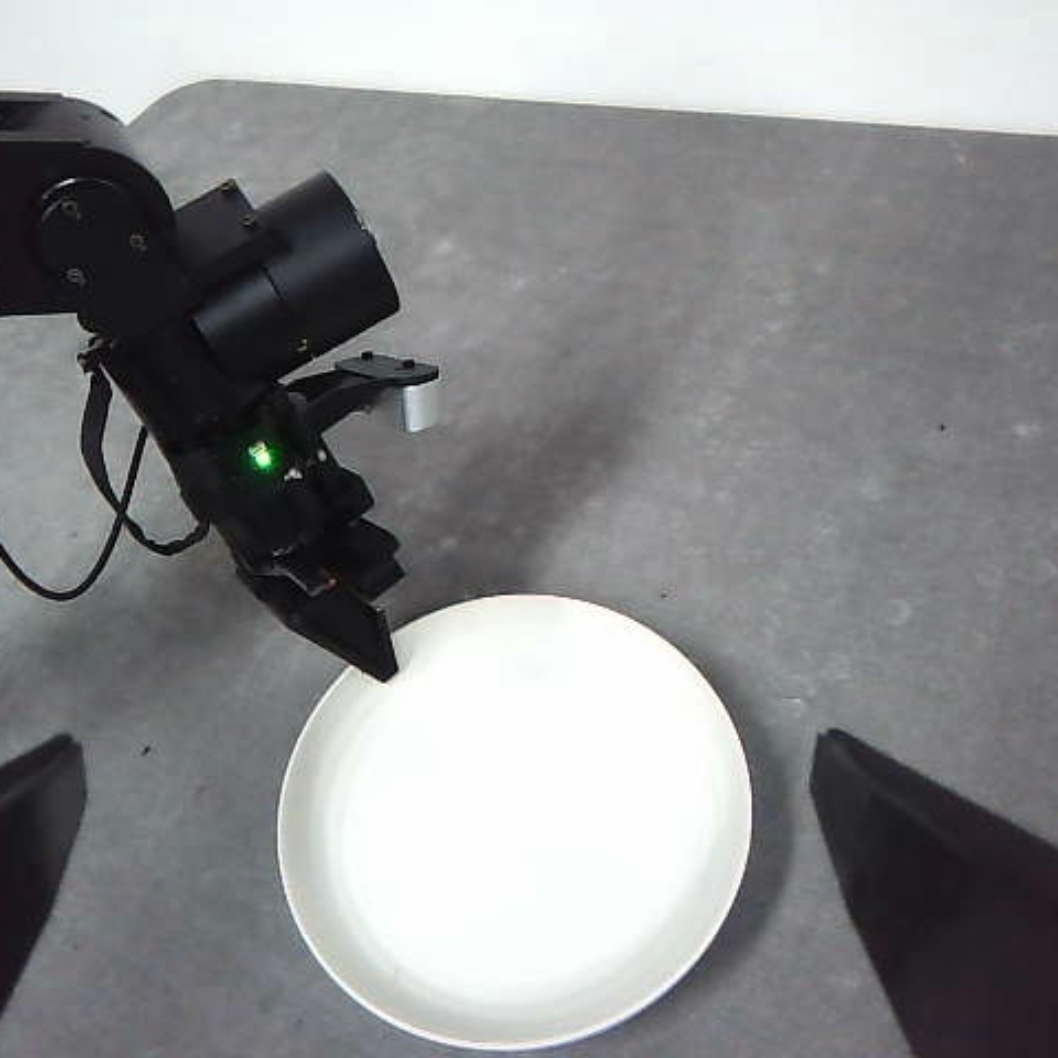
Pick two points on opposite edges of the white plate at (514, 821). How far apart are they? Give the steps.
Real size ~ 20.4 cm
Opposite edges: (278, 822), (750, 822)
Size in pixels = 750 - 278 = 472 px
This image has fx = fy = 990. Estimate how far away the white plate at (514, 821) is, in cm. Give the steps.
Depth = focal length * real size / size in pixels = 990 * 20.4 / 472 = 42.8 cm
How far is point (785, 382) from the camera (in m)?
0.58
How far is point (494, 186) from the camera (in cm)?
76.9
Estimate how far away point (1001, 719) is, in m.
0.43
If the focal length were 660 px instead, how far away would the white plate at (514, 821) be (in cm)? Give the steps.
Depth = focal length * real size / size in pixels = 660 * 20.4 / 472 = 28.5 cm
